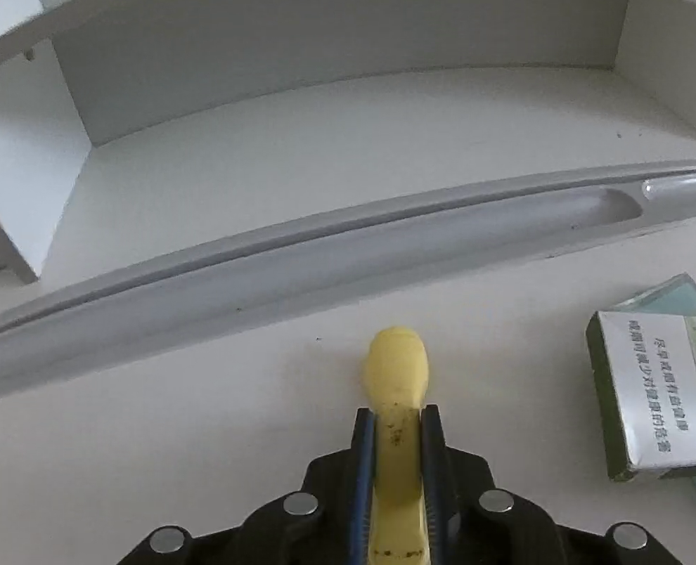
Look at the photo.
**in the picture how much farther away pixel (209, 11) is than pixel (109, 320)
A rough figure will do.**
7 cm

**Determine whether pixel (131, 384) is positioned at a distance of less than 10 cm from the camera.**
no

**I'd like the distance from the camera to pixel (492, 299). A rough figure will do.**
16 cm

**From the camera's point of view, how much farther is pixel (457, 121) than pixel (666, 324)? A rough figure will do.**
14 cm

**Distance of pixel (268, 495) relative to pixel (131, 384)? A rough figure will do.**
7 cm

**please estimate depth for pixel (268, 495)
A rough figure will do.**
12 cm

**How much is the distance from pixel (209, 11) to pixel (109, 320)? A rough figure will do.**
21 cm

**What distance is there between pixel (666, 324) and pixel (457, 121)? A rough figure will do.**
18 cm

